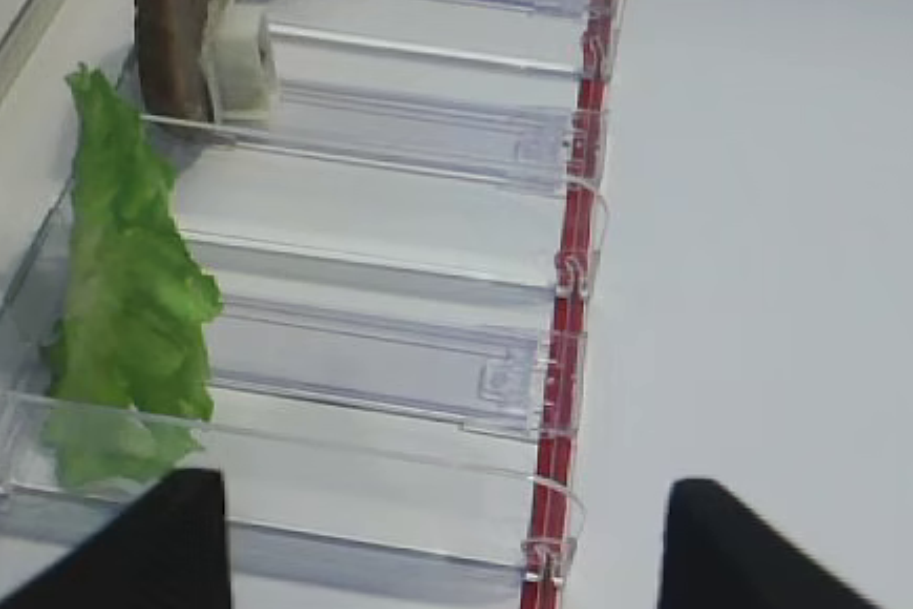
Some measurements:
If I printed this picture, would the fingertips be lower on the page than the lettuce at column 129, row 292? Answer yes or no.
Yes.
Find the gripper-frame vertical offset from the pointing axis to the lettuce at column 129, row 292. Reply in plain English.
The TCP, moving up or down in the gripper's frame to center on the lettuce at column 129, row 292, needs to go 24 millimetres down.
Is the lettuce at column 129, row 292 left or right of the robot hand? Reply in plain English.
From the hand's current position, the lettuce at column 129, row 292 is to the left.
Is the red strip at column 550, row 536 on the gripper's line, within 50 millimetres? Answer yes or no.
no
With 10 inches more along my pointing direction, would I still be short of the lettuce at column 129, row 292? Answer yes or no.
no
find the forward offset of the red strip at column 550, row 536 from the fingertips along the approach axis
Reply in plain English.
Along the gripper's pointing direction, the red strip at column 550, row 536 lies ahead of the fingertips by 155 millimetres.
